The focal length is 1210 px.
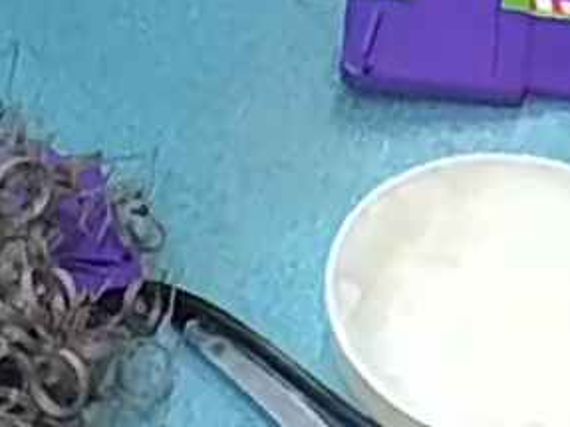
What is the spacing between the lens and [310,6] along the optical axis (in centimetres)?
47.9

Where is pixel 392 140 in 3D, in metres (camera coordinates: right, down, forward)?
(0.037, -0.026, 0.436)

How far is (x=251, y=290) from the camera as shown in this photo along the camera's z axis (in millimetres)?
396

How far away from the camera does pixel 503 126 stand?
0.44m

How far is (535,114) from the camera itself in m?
0.44

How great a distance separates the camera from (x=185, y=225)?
0.41m

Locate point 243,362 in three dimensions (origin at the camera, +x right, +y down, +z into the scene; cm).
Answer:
(-1.3, 4.6, 36.9)

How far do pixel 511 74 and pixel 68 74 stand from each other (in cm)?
16.4

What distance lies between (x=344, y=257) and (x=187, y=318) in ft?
0.17

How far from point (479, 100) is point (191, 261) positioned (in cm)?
12.0

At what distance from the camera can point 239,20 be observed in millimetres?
481

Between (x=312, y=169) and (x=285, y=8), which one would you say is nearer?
(x=312, y=169)

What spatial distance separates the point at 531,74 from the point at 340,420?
15.7cm

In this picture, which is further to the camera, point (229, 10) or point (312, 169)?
point (229, 10)

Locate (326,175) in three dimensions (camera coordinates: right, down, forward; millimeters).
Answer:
(14, -13, 423)

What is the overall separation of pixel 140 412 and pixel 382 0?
177 millimetres

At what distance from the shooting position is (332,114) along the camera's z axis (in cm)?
44.4

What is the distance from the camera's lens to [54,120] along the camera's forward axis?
0.45 metres

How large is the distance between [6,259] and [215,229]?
10.0cm

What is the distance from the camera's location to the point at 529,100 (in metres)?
0.44
